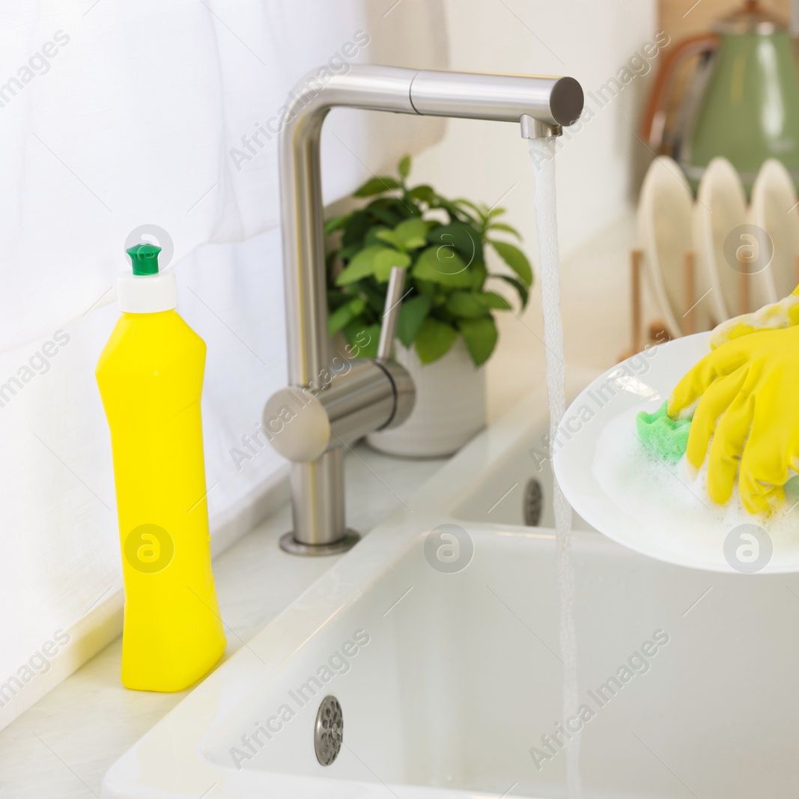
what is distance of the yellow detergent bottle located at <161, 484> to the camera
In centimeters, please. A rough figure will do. 95 centimeters
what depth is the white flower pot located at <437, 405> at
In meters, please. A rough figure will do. 1.30 meters
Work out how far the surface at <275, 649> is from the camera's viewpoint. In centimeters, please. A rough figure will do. 99 centimeters
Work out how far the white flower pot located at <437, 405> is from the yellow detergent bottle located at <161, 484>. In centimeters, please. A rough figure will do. 38 centimeters
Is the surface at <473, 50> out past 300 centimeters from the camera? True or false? False
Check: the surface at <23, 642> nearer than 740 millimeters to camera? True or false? False
